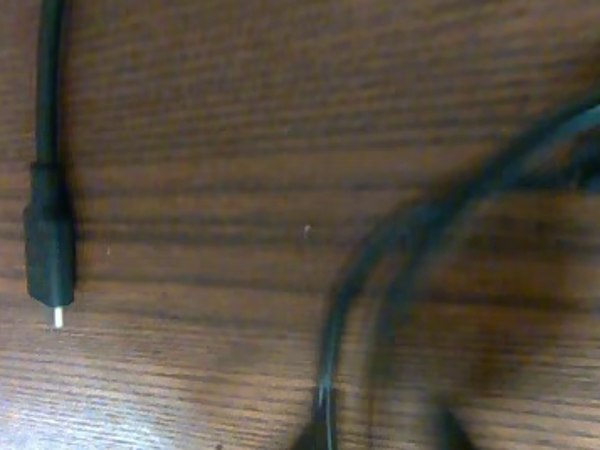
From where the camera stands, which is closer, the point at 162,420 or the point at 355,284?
the point at 355,284

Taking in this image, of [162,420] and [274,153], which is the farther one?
[162,420]

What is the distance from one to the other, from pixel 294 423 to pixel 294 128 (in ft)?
0.213

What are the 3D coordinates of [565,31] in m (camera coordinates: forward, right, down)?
(0.072, 0.038, -0.028)

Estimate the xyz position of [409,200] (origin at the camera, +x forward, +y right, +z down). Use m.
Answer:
(0.092, 0.019, -0.004)

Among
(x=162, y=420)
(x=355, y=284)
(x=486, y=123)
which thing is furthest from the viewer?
(x=162, y=420)

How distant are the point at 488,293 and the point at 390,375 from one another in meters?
0.027

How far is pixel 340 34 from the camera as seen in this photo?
0.091 meters

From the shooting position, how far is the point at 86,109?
0.417 ft

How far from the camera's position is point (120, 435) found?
157mm

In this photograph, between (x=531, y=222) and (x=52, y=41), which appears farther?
(x=52, y=41)

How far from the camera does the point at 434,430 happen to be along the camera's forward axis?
2.90 inches

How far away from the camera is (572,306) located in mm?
82

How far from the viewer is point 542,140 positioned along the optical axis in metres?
0.078

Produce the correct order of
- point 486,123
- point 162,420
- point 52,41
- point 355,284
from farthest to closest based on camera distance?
point 162,420 > point 52,41 > point 355,284 > point 486,123

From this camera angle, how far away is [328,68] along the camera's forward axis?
94 mm

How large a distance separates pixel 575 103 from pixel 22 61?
0.119 m

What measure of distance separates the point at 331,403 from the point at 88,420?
0.269 ft

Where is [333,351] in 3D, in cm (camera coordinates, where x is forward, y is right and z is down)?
(11.0, 0.7, 2.5)

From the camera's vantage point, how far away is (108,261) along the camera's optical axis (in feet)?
0.453

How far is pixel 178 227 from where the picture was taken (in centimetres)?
12.3

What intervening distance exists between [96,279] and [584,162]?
0.115 metres

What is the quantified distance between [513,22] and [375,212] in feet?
0.127
